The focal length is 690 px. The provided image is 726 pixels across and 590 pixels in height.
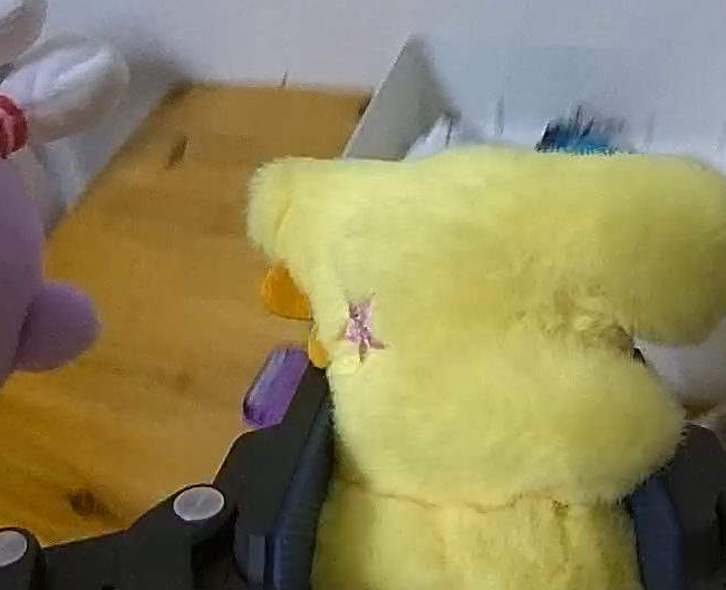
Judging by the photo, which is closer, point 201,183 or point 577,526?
point 577,526

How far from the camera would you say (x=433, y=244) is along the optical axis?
0.084m

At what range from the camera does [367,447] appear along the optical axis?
0.085 meters

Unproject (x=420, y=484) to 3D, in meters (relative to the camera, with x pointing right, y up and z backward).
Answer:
(0.006, -0.023, -0.081)

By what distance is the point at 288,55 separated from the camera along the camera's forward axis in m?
0.591

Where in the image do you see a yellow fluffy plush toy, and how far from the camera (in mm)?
(493,408), 77 mm

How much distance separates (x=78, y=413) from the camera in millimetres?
429

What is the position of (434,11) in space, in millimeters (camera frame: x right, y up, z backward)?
(54, 226, -515)

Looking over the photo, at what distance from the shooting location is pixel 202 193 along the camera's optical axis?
55.0 centimetres

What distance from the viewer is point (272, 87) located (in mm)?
628

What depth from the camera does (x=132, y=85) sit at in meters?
0.677

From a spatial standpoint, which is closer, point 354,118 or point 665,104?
point 665,104

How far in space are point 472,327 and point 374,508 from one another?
2.7cm

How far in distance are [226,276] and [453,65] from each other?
0.231 m

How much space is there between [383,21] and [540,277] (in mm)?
507

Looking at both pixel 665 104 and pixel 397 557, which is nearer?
pixel 397 557

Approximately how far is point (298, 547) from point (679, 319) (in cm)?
5.4

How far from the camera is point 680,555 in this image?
2.67 inches
